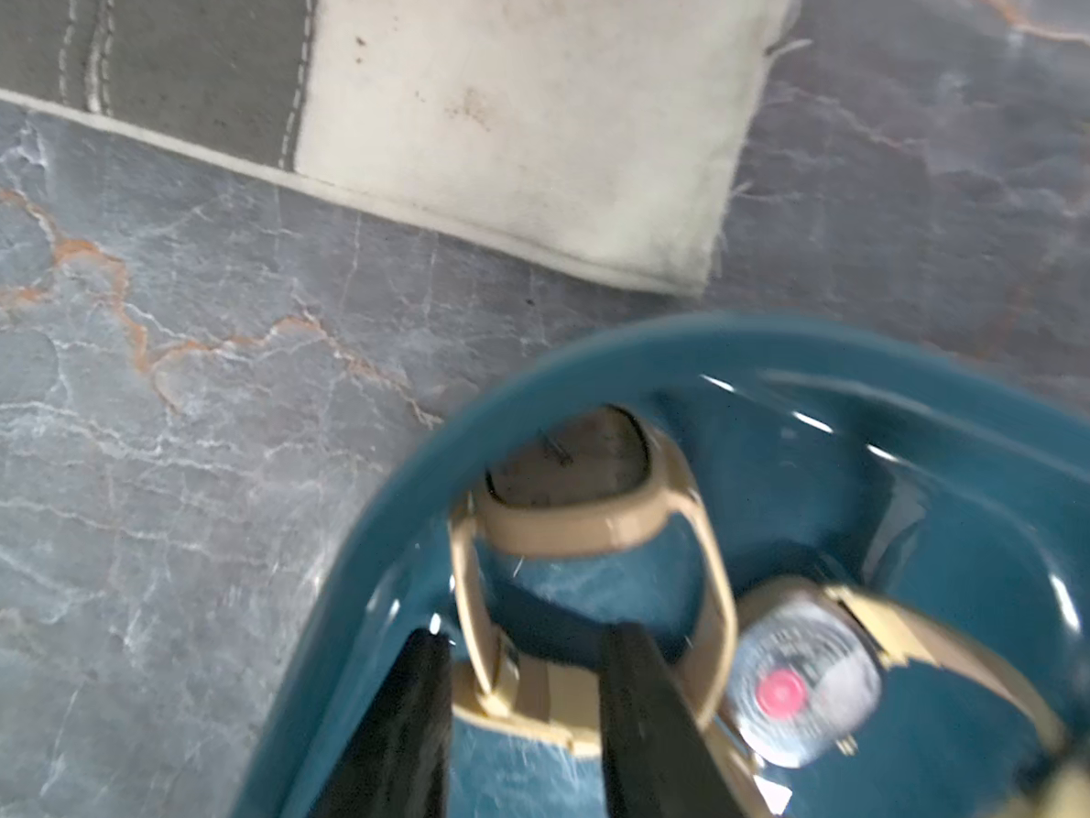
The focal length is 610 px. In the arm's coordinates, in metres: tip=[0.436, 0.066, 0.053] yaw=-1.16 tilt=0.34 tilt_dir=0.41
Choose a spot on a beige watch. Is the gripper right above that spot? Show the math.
Beige watch: pixel (521, 695)
Spot straight below the gripper: (516, 548)
Gap right in the image ≈ 0.000 m
Gap up in the image ≈ -0.024 m
Image right, in the arm's axes = (cos(yaw), sin(yaw)) = (cos(-1.16), sin(-1.16)) = (0.399, -0.917)
Image up, in the arm's axes = (-sin(yaw), cos(yaw)) = (0.917, 0.399)
Move = gap right × image right + gap up × image up = 0.000 × (0.399, -0.917) + (-0.024) × (0.917, 0.399) = (-0.022, -0.010) m
Target = tip + move = (0.436, 0.066) + (-0.022, -0.010) = (0.414, 0.056) m
Length of the move = √((-0.022)² + (-0.010)²) = 0.024 m
Lined up (within 0.02 m)? 0.024 ≥ 0.02, so no
